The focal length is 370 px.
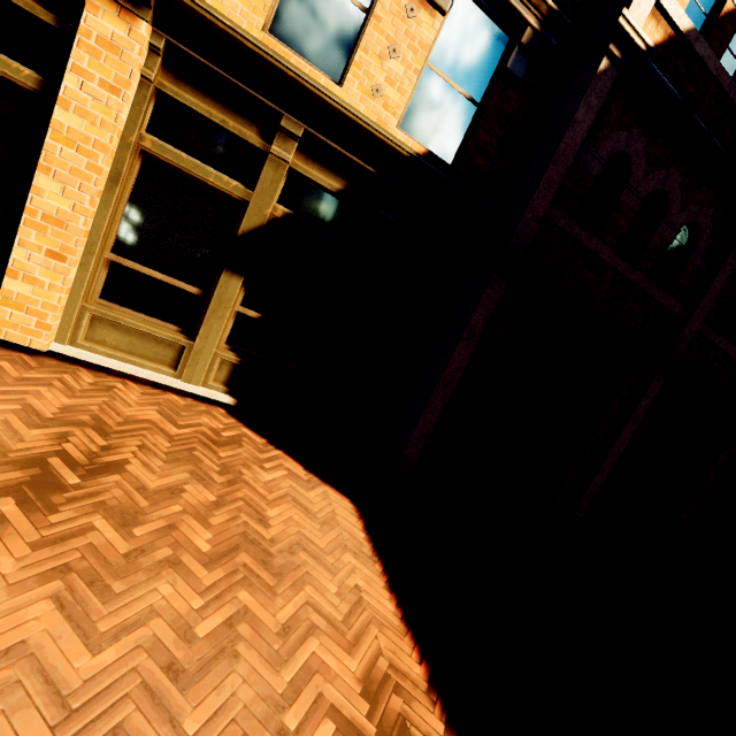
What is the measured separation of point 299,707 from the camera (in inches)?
78.5

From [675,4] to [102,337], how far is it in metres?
8.24

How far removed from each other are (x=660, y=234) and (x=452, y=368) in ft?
13.2

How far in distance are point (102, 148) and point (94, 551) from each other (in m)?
3.78

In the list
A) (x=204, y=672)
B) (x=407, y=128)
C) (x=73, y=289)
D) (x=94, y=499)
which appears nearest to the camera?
(x=204, y=672)

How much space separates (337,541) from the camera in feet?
11.4

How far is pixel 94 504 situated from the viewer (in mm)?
2648

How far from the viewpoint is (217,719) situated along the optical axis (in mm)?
1791

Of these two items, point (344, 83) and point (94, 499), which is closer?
point (94, 499)

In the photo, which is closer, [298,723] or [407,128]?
[298,723]

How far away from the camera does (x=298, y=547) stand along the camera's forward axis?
3.16 m

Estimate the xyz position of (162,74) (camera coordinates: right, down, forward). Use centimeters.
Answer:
(-216, -309, 387)

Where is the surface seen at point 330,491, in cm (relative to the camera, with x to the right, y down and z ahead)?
(-43, 143, 427)

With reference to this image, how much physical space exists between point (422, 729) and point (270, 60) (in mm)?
5737

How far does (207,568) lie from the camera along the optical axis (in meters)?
2.56

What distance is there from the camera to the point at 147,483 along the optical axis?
3.07 m

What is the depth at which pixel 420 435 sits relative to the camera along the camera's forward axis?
5.32 meters

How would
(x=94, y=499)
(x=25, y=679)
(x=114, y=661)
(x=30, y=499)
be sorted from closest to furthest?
(x=25, y=679) < (x=114, y=661) < (x=30, y=499) < (x=94, y=499)

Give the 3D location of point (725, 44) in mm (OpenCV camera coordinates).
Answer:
(4969, -4505, 5121)

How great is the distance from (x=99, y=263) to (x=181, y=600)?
378 cm

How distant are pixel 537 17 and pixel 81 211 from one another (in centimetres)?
601

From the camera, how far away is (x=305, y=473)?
4.41m

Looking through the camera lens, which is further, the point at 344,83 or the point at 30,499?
the point at 344,83
